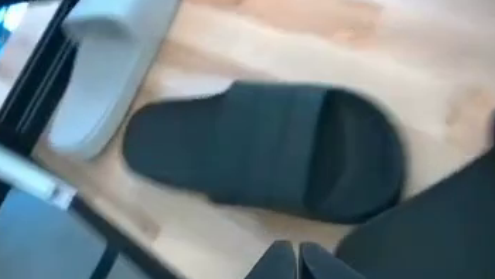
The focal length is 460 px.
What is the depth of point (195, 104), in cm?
40.2
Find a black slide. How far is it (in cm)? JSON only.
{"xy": [282, 147], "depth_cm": 31.4}
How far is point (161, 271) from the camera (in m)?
0.399
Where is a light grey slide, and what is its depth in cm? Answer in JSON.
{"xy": [118, 20], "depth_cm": 44.0}
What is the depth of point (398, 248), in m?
0.289
